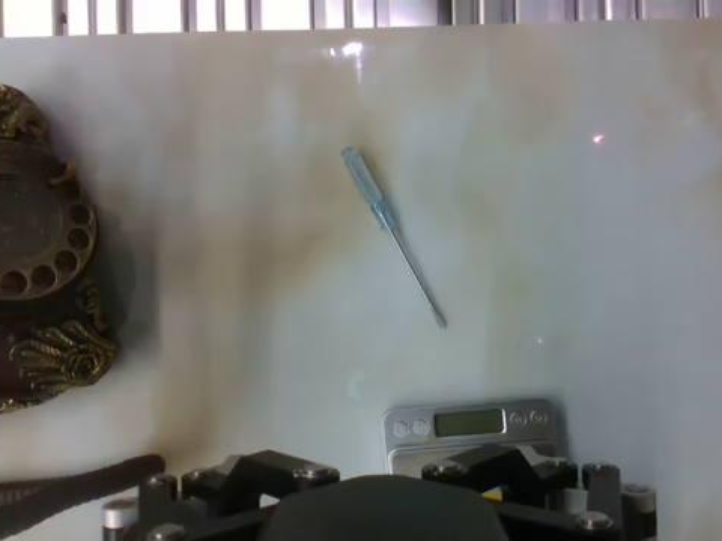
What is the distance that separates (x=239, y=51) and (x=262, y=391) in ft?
0.692

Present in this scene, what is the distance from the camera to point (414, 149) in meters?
0.421

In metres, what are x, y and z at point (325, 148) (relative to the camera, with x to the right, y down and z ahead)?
(-0.022, -0.076, 0.423)

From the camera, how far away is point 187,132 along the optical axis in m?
0.426

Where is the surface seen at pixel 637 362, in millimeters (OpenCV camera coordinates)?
(172, 58, 417)

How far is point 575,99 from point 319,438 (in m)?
0.264

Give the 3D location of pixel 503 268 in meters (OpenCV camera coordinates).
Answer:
(0.089, -0.001, 0.420)

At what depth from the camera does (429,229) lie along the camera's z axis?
0.421 m

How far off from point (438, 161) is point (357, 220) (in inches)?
2.46

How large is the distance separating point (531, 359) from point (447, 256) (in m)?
0.083

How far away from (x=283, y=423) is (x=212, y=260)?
0.110 m

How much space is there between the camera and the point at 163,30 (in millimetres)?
428

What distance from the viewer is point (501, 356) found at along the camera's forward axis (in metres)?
0.420

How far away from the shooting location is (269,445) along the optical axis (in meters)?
0.425

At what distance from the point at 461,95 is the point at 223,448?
26.4cm

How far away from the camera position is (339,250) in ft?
1.388

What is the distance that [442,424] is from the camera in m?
0.413

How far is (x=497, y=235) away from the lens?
420mm
